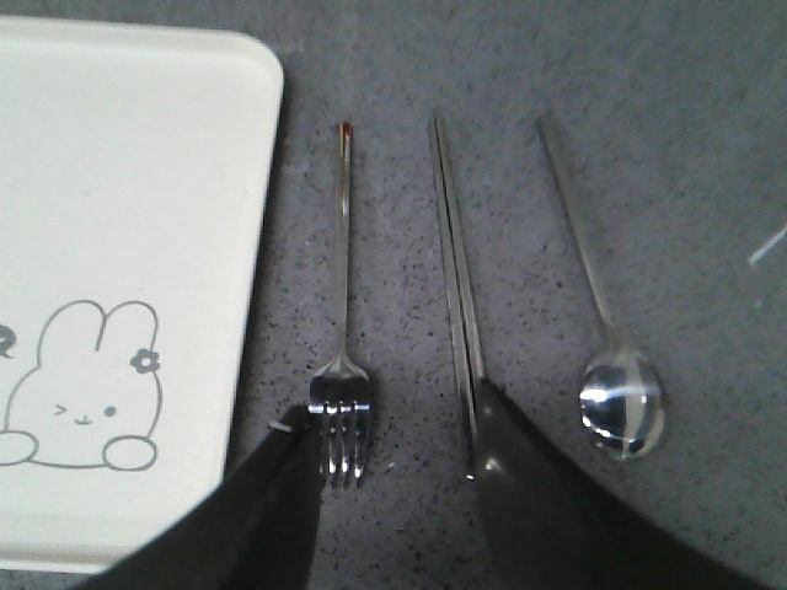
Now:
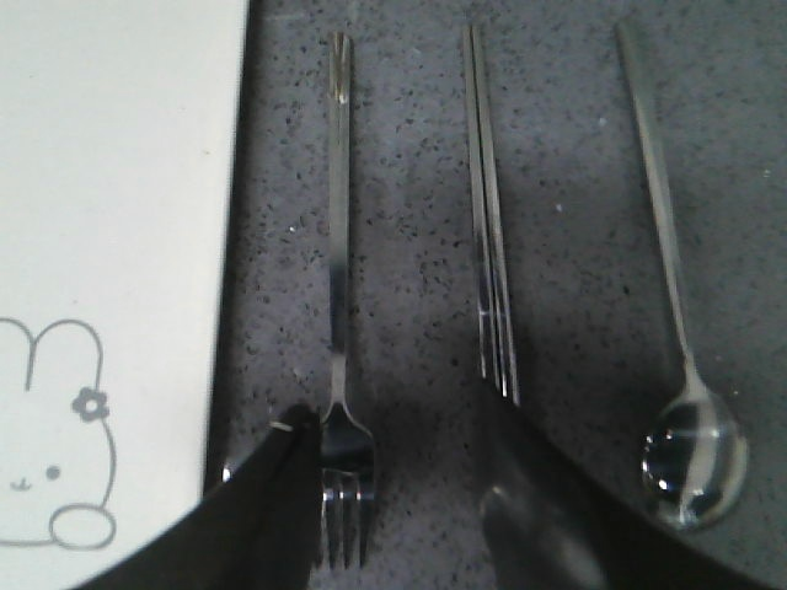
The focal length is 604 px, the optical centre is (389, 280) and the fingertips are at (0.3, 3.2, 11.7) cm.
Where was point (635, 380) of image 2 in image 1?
[571, 346]
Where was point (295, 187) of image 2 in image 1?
[309, 216]
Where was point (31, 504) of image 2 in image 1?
[90, 436]
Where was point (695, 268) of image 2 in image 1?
[610, 270]
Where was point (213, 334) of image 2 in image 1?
[245, 311]
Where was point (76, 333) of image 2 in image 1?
[139, 310]
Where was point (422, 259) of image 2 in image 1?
[404, 263]
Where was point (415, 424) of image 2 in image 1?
[400, 379]
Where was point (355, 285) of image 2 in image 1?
[353, 280]
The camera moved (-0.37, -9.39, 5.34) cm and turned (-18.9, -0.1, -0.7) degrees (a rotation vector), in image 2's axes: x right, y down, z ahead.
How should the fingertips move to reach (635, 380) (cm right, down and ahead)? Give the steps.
Same point in image 1: (571, 346)
Lens distortion: small
With the camera's turn undone = (571, 346) rotated by (18.9, 0.1, 0.7) degrees = (576, 147)
Shift in y = 147 − 380 = -233 px
Pixels from centre = 147 − 280 = -133 px
Depth = (focal length × move down − pixels from centre × move ahead) ÷ shift = (604 × (-9.39) − (-133) × 5.34) ÷ (-233) = (-5671.56 − (-710.22)) ÷ (-233) = -4961.34 ÷ (-233) = 21.3 cm
Right of the camera = (x − centre x) × depth ÷ focal length = (635 − 389) × 21.3 ÷ 604 = 8.7 cm
Down from the camera = (y − centre y) × depth ÷ focal length = (380 − 280) × 21.3 ÷ 604 = 3.5 cm
From the fingertips = (right, down, depth) − fingertips = (8.7, 3.5, 21.3) − (0.3, 3.2, 11.7) = (8.4, 0.3, 9.6) cm
Is that point where the fingertips would close? no
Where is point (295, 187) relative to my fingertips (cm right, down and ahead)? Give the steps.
Same point in image 1: (309, 216)
Lens distortion: small
With the camera's turn undone = (309, 216) rotated by (18.9, 0.1, 0.7) degrees = (305, -2)
Shift in y = -2 − 187 = -189 px
Pixels from centre = -2 − 280 = -282 px
Depth = (focal length × move down − pixels from centre × move ahead) ÷ shift = (604 × (-9.39) − (-282) × 5.34) ÷ (-189) = (-5671.56 − (-1505.88)) ÷ (-189) = -4165.68 ÷ (-189) = 22.0 cm
Right of the camera = (x − centre x) × depth ÷ focal length = (295 − 389) × 22.0 ÷ 604 = -3.4 cm
Down from the camera = (y − centre y) × depth ÷ focal length = (187 − 280) × 22.0 ÷ 604 = -3.4 cm
From the fingertips = (right, down, depth) − fingertips = (-3.4, -3.4, 22.0) − (0.3, 3.2, 11.7) = (-3.7, -6.6, 10.3) cm
Is that point where the fingertips would close? no
